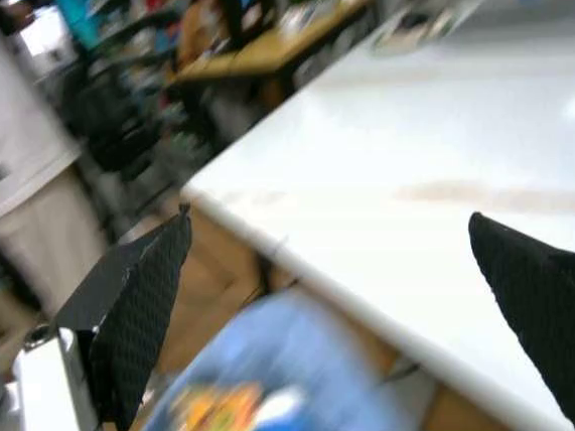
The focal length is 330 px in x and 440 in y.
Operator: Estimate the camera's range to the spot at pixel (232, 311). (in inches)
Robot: 62.8
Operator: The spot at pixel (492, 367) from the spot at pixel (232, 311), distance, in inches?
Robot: 56.6
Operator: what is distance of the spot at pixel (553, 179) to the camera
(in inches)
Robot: 13.7
